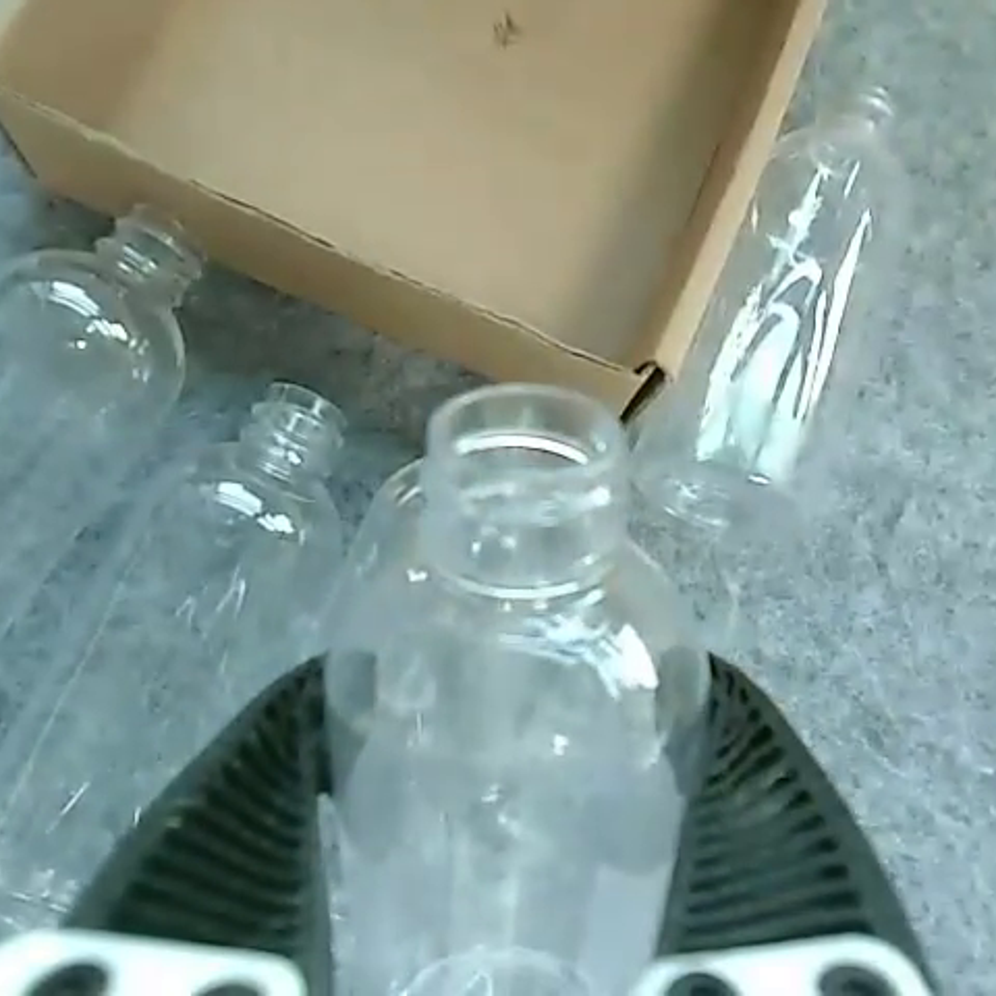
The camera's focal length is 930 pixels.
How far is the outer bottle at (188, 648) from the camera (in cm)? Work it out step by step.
Real size: about 12.3 cm
Edges: (16, 929), (335, 409)
Apparent size = sqrt((335 - 16)^2 + (929 - 409)^2) = 610 px
Distance from the camera = focal length * real size / apparent size = 930 * 12.3 / 610 = 18.8 cm
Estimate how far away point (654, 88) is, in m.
0.250
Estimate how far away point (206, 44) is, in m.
0.235
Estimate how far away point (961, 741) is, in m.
0.219
